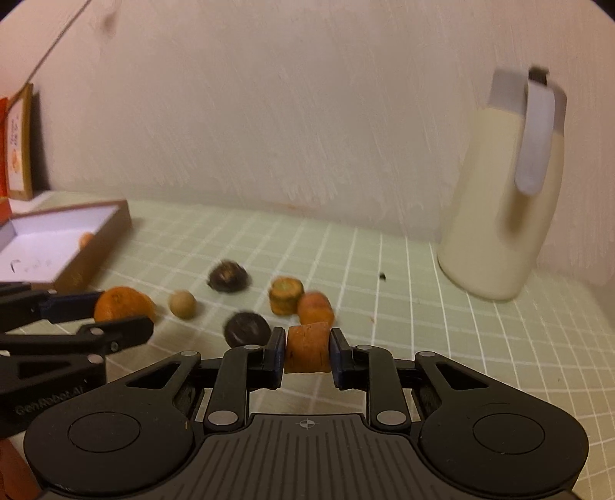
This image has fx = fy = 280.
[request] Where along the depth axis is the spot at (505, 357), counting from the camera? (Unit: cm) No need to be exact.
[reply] 23 cm
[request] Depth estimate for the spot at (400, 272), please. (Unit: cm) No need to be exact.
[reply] 34 cm
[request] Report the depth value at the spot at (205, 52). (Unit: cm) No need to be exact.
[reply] 35 cm
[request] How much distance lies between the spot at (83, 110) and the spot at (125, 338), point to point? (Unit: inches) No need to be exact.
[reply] 25 in
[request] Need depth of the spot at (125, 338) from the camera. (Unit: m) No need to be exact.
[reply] 0.14 m
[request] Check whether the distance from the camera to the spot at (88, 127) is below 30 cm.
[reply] no
